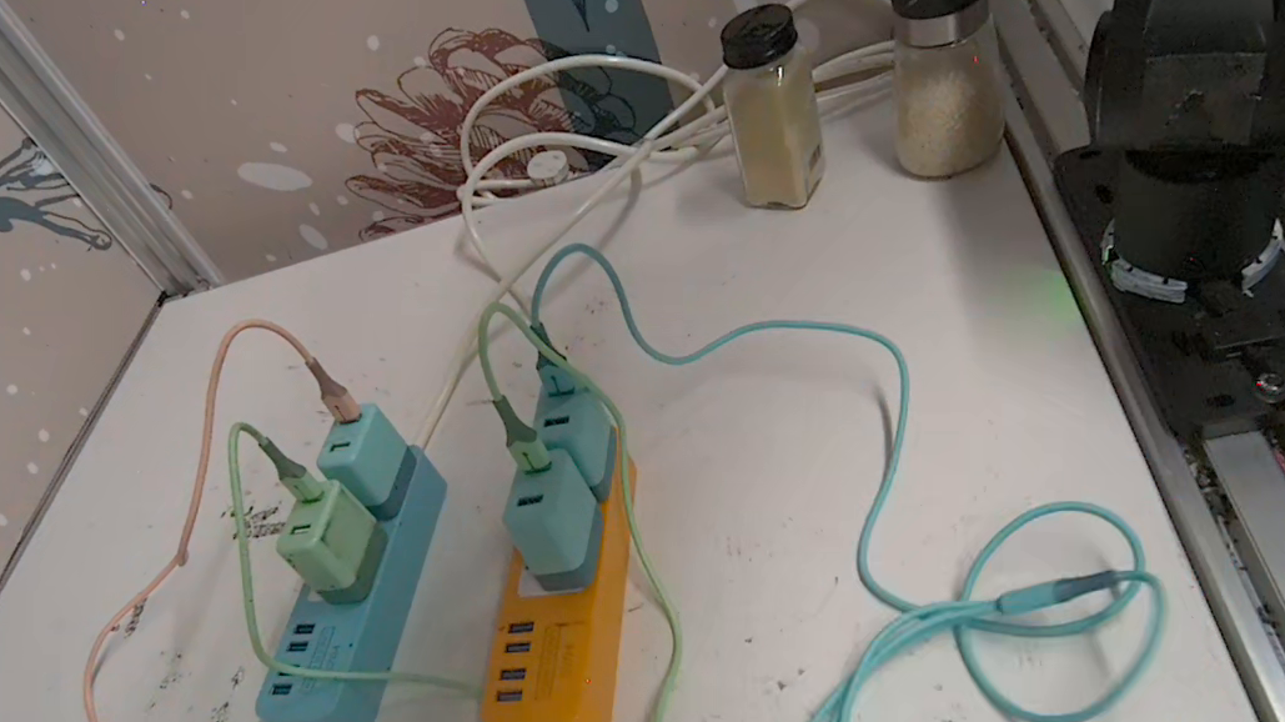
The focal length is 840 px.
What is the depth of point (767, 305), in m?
0.500
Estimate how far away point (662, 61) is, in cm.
66.9
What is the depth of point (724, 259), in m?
0.540
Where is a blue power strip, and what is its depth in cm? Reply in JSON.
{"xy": [322, 711], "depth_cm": 39.5}
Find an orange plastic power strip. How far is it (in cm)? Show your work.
Position in the image: (547, 670)
Endpoints: (501, 605), (621, 619)
Size in pixels = sqrt((621 - 501)^2 + (619 - 605)^2) = 121 px
Physical size: about 5.6 cm
Depth = focal length * physical size / size in pixels = 840 * 5.6 / 121 = 38.9 cm
